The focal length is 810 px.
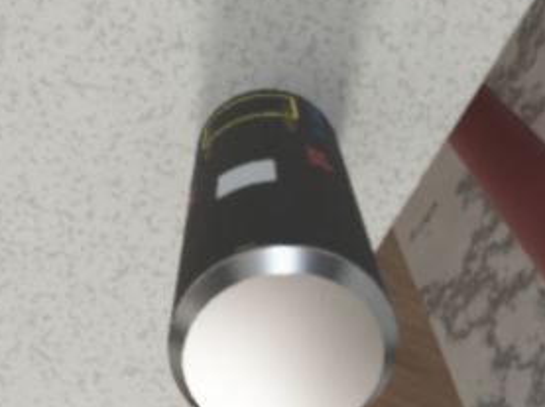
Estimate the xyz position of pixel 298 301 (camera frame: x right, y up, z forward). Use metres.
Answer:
(0.006, -0.021, 0.174)

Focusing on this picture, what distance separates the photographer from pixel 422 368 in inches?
55.62

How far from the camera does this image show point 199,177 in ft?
0.790

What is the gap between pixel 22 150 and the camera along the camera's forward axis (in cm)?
29.9

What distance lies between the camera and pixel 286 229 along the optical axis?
0.182 metres

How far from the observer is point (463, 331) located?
2.247 ft

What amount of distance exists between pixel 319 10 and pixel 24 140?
0.117m

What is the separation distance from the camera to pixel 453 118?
30.0 cm

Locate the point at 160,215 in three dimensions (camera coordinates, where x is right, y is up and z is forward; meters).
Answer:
(-0.043, -0.005, 0.312)

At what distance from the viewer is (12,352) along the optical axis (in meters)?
0.334

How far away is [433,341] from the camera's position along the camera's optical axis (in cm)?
139.0

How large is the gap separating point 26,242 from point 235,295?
16.6 cm
